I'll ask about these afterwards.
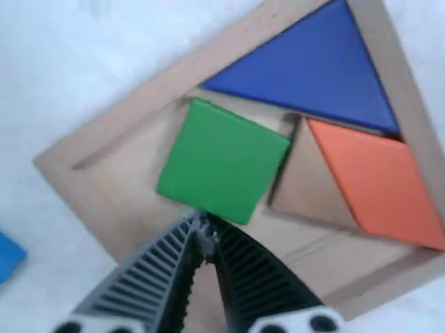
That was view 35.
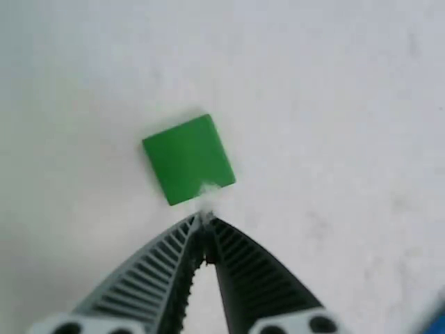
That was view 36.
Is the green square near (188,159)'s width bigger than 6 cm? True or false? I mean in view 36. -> False
